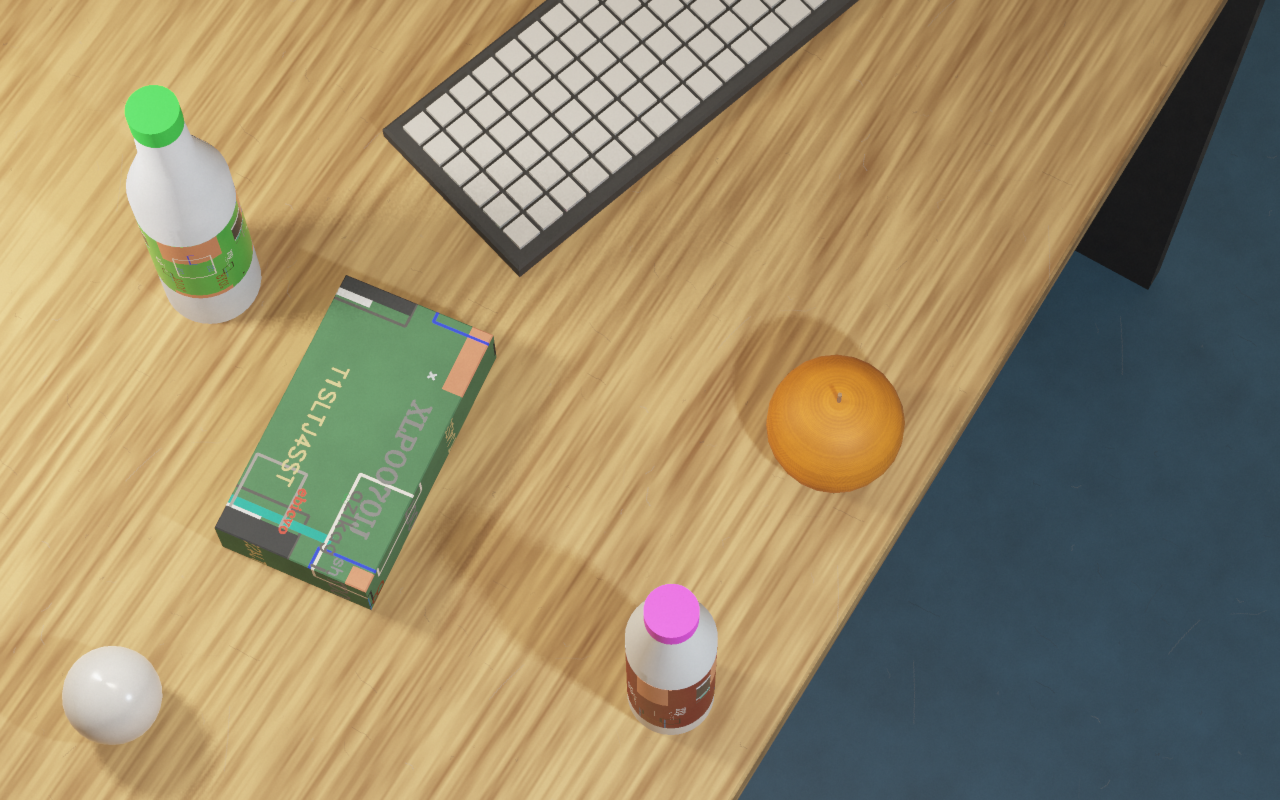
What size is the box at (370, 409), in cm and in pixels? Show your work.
Actual span ≈ 18.1 cm
Opposite edges: (289, 574), (422, 306)
Span in pixels = √((422 - 289)² + (574 - 306)²) = 299 px
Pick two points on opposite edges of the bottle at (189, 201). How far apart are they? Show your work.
Actual span ≈ 5.8 cm
Opposite edges: (136, 220), (234, 187)
Span in pixels = √((234 - 136)² + (220 - 187)²) = 103 px
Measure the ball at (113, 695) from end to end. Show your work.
Actual span ≈ 5.6 cm
Opposite edges: (62, 695), (161, 695)
Span in pixels = 161 - 62 = 99 px
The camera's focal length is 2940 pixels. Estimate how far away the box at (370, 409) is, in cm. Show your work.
Distance from the camera = focal length × actual span / span in pixels = 2940 × 18.1 / 299 = 178.0 cm
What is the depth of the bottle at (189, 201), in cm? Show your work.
Distance from the camera = focal length × actual span / span in pixels = 2940 × 5.8 / 103 = 165.6 cm
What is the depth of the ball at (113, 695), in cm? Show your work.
Distance from the camera = focal length × actual span / span in pixels = 2940 × 5.6 / 99 = 166.3 cm
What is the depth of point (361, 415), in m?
1.744
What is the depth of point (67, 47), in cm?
187.5
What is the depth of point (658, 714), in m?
1.671
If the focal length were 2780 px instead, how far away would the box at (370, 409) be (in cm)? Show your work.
Distance from the camera = focal length × actual span / span in pixels = 2780 × 18.1 / 299 = 168.3 cm
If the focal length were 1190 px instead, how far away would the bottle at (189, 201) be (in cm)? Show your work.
Distance from the camera = focal length × actual span / span in pixels = 1190 × 5.8 / 103 = 67.0 cm
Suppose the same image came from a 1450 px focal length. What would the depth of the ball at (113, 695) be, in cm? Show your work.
Distance from the camera = focal length × actual span / span in pixels = 1450 × 5.6 / 99 = 82.0 cm
